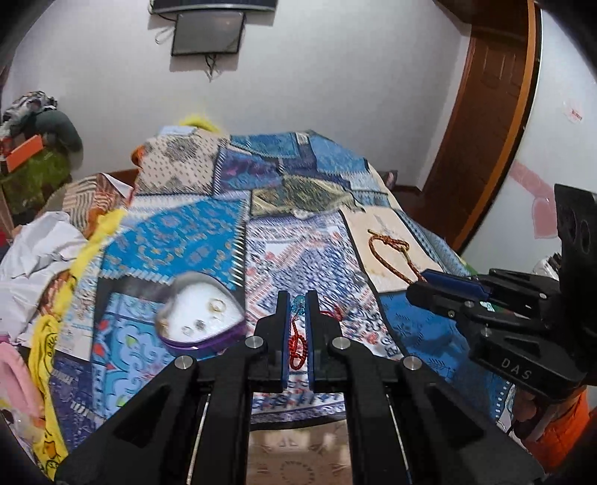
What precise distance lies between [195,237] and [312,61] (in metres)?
1.416

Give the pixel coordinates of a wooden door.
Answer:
[481, 123]

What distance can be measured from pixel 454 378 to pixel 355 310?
0.135m

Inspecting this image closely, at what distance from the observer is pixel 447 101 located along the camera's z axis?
1.537 meters

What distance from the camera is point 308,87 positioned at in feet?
4.125

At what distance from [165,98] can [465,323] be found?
5.147ft

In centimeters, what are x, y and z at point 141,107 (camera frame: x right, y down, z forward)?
(-97.2, -81.9, 97.7)

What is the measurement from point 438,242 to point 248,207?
0.410m

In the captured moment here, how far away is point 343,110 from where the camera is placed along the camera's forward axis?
4.720 feet

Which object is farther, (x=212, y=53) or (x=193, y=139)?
(x=212, y=53)

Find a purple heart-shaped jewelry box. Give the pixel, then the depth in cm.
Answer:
(200, 317), 22.0 cm

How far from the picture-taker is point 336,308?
0.788 ft

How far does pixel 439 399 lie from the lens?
4.6cm

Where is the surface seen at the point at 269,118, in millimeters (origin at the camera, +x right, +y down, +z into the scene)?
(-197, -796, 1343)

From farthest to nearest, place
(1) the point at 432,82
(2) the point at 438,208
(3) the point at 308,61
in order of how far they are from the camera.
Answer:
(2) the point at 438,208
(1) the point at 432,82
(3) the point at 308,61

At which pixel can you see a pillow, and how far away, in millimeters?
[179, 168], 522 millimeters

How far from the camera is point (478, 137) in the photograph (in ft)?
4.289

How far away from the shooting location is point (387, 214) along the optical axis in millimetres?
477

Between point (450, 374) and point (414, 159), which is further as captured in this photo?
point (414, 159)

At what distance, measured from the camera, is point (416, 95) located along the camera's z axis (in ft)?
4.775
